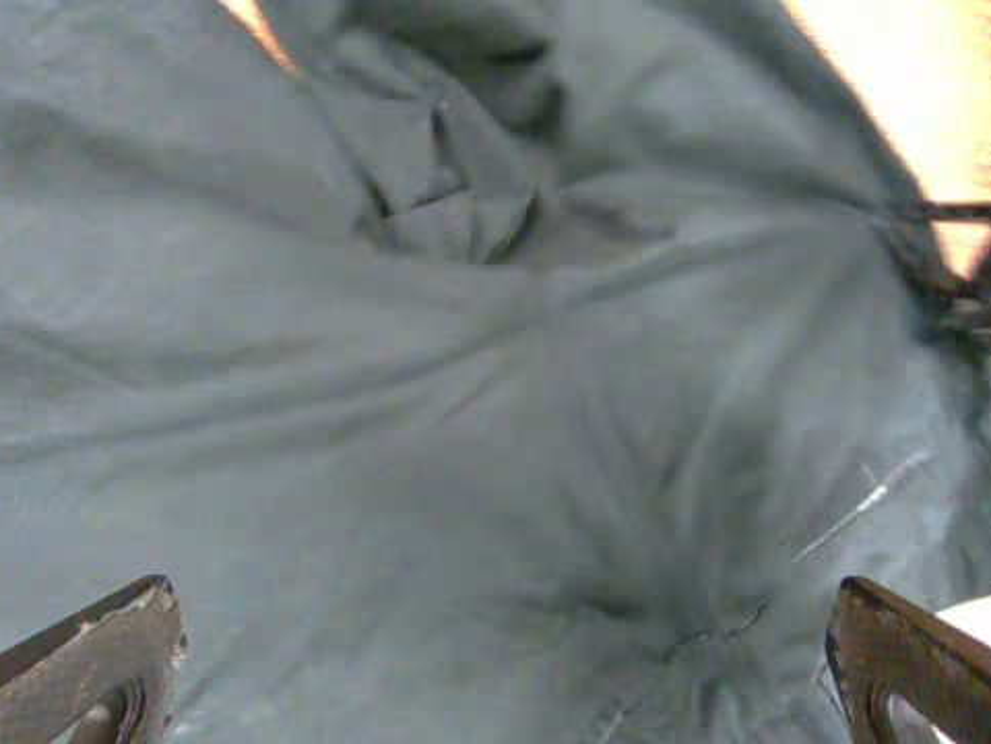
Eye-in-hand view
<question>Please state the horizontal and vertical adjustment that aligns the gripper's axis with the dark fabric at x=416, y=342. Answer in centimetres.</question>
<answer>left by 4.0 / down by 3.9</answer>
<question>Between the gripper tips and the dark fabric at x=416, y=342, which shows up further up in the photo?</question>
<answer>the dark fabric at x=416, y=342</answer>
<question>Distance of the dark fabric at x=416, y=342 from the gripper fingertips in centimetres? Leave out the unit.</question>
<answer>19.6</answer>
